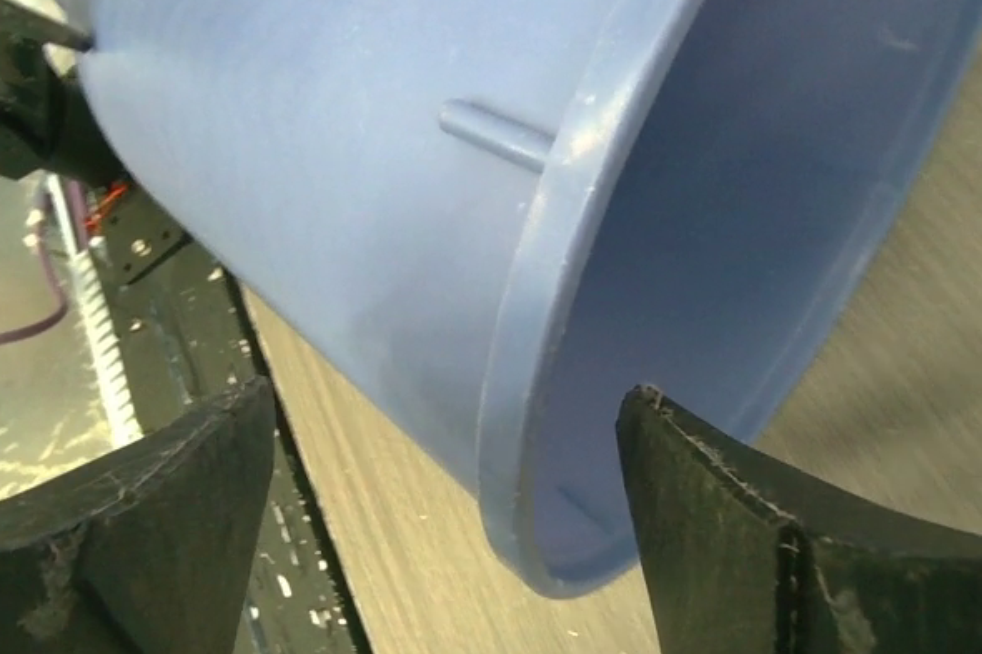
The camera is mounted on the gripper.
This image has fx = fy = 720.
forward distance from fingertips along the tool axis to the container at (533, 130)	0.014 m
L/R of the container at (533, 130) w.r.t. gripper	right
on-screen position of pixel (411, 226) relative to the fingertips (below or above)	above
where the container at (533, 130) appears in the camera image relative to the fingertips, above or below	above
